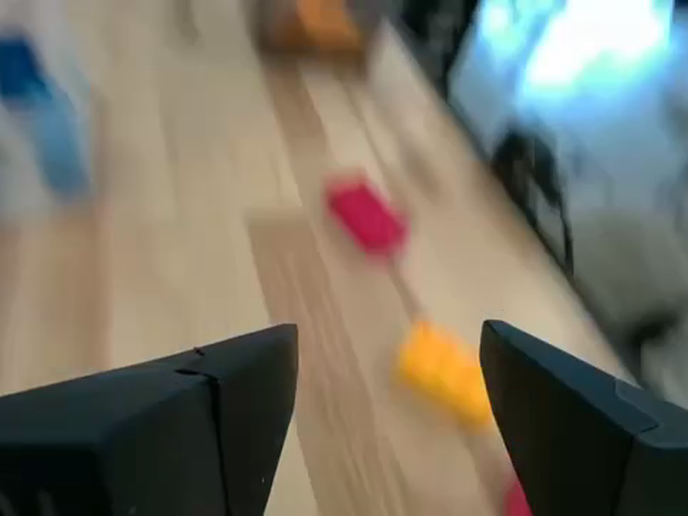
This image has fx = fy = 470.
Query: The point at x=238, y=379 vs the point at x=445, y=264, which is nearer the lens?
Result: the point at x=238, y=379
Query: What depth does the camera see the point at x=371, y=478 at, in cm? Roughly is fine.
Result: 25 centimeters
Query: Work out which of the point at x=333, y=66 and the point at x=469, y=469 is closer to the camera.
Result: the point at x=469, y=469
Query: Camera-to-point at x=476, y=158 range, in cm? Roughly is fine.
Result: 47 centimeters
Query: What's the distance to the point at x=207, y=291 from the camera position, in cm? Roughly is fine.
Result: 29 centimeters
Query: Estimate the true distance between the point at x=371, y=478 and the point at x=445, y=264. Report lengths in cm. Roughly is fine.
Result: 17 centimeters
